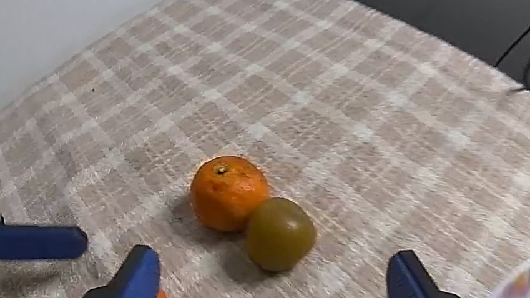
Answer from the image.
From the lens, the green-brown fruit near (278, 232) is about 0.167 meters away.
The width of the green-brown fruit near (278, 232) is 0.033 meters.
